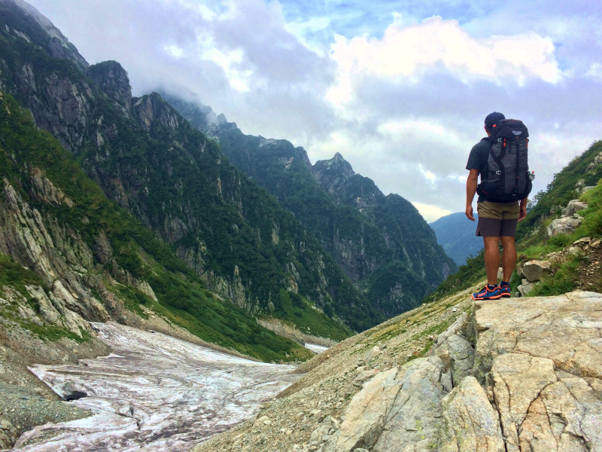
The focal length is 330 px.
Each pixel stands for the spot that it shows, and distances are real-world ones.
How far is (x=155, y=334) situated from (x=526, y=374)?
67021mm

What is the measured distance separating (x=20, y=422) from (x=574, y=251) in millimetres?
25823

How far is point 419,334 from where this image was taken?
53.8 feet

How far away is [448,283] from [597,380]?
53.3 metres

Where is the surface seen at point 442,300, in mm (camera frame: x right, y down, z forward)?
(15322, 8088, 36156)

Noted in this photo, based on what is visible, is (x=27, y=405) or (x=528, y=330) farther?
(x=27, y=405)

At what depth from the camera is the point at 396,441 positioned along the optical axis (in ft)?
21.2

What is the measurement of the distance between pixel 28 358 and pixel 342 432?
31.7 metres

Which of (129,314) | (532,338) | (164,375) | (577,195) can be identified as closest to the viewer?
(532,338)

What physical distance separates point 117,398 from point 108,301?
44.2m

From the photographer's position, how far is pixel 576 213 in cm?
1277

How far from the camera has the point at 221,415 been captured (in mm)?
23672

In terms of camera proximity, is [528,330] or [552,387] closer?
[552,387]

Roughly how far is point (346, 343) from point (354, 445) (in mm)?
30935

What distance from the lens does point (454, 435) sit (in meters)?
5.26

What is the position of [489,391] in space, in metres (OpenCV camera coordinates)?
(3.18, 2.79, 5.65)

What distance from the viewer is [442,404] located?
20.8ft

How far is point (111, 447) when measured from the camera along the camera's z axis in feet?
60.0

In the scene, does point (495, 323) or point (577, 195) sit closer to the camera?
point (495, 323)

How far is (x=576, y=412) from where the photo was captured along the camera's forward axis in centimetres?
472

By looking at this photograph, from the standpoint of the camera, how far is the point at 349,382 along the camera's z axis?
1166 centimetres

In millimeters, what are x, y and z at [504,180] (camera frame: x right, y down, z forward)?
(5055, -1131, 8312)

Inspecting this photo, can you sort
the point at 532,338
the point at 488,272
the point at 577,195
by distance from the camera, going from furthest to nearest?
the point at 577,195 → the point at 488,272 → the point at 532,338
